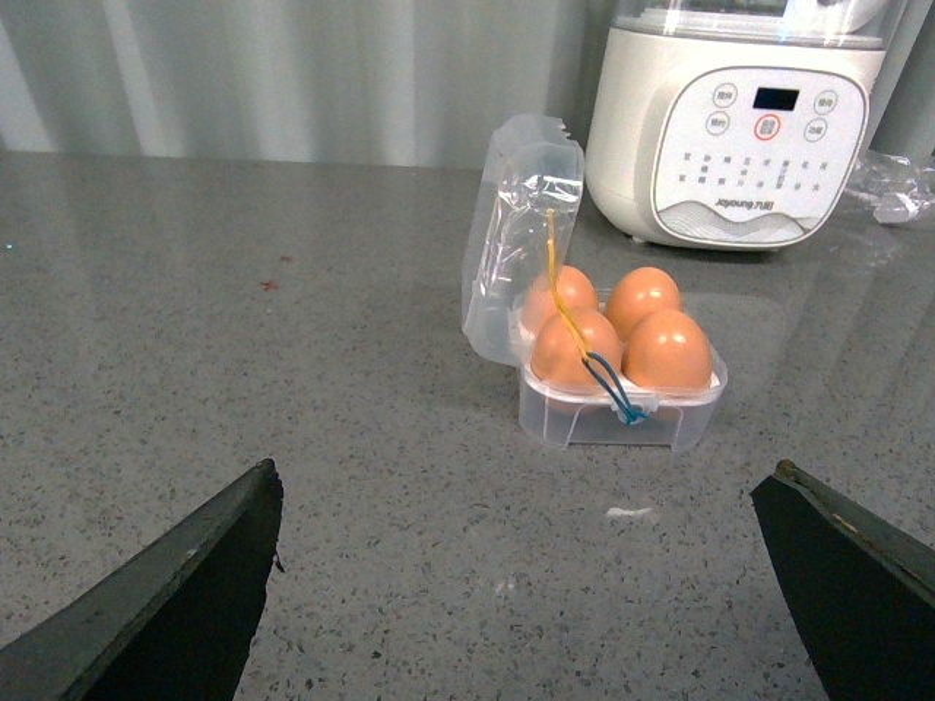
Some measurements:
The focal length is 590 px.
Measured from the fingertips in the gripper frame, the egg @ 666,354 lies 8.3 cm right, 6.2 cm down and 15.4 cm forward.
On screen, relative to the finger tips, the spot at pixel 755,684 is lower.
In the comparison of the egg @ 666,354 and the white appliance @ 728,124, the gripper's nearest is the egg.
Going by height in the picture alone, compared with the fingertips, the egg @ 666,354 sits higher.
